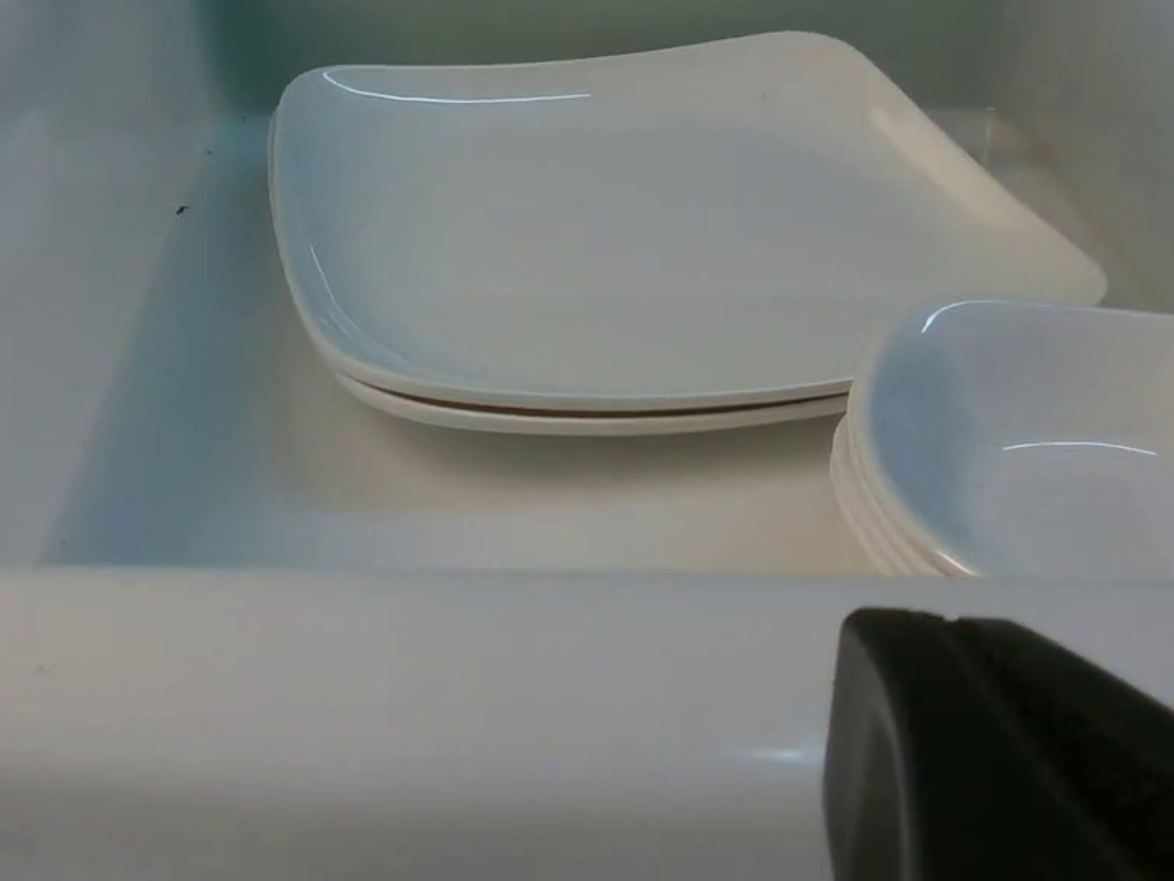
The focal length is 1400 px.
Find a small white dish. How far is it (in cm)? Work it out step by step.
Position in the image: (622, 232)
Opposite edges: (283, 256), (1016, 199)
Size in pixels = sqrt((1016 - 283)**2 + (256 - 199)**2) = 735 px
Real size ~ 23.9 cm
Depth = focal length * real size / size in pixels = 1400 * 23.9 / 735 = 45.5 cm
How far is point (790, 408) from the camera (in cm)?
38.8
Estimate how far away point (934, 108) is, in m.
0.605
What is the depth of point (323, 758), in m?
0.132
